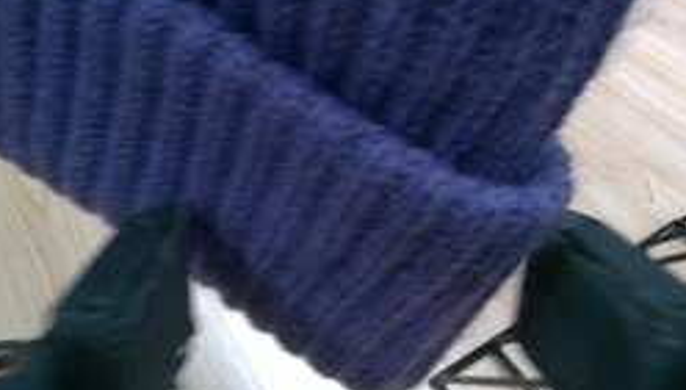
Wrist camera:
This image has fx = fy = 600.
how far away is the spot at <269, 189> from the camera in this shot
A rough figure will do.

It's roughly 110 mm from the lens.

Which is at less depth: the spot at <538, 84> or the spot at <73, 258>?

The spot at <538, 84> is in front.

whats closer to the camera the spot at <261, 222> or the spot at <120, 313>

I'd say the spot at <120, 313>.

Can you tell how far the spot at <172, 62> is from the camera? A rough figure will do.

It's roughly 102 mm from the lens.

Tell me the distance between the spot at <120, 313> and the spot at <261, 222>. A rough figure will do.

~48 mm

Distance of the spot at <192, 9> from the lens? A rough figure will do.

Its depth is about 99 mm.

